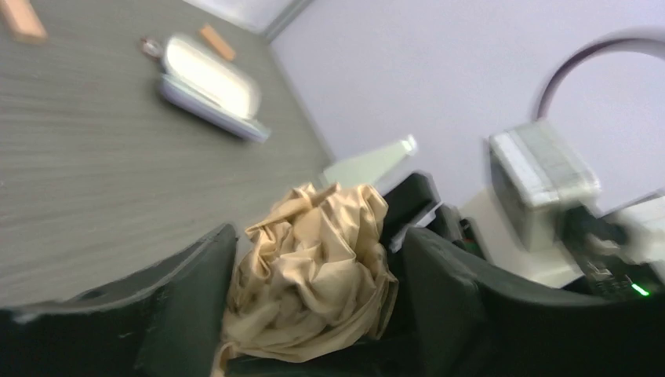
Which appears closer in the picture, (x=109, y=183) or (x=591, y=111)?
(x=109, y=183)

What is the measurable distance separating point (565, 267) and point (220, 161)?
465 millimetres

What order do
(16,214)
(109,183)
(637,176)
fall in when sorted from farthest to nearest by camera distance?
(637,176)
(109,183)
(16,214)

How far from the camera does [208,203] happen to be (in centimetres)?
45.3

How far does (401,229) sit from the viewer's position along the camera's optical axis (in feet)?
0.607

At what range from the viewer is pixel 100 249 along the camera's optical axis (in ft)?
1.044

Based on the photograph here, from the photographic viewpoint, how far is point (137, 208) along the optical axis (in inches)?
14.52

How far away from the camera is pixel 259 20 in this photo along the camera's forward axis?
2.930ft

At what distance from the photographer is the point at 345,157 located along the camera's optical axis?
0.876m

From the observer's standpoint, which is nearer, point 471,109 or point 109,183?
point 109,183

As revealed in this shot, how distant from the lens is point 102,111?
39.6 centimetres

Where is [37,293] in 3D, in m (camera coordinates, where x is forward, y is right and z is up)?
(0.265, -0.234, -0.082)

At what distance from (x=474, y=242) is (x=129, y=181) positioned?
36.6cm

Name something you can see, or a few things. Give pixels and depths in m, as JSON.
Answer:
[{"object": "umbrella", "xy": [314, 251], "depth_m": 0.135}]

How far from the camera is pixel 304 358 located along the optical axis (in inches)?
5.58

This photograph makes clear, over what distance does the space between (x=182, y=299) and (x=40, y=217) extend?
0.305 meters

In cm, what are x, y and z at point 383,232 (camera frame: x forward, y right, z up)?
(18.9, 2.8, -2.4)

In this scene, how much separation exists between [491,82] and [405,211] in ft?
2.170
